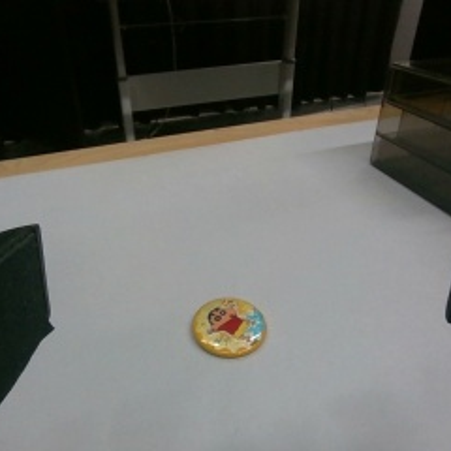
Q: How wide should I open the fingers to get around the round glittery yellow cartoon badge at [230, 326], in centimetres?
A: roughly 4.4 cm
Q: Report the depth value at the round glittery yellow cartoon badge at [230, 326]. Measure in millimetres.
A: Somewhere near 243 mm.
